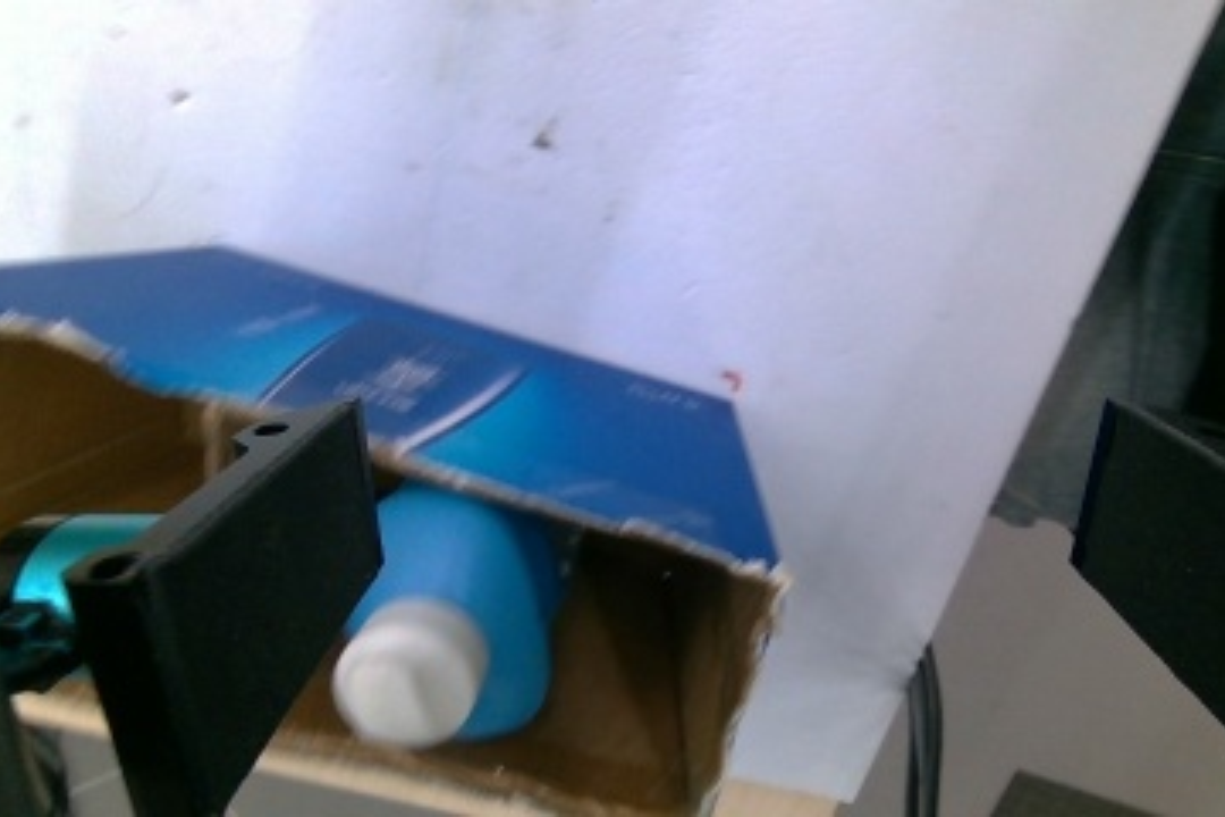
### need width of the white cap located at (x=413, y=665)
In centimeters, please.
Approx. 3.1 centimeters.

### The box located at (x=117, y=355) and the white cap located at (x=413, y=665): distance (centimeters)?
Approx. 11.3 centimeters.

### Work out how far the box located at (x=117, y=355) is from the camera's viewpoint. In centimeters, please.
Approx. 19.0 centimeters.

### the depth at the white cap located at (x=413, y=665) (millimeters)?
Approx. 172 millimeters.

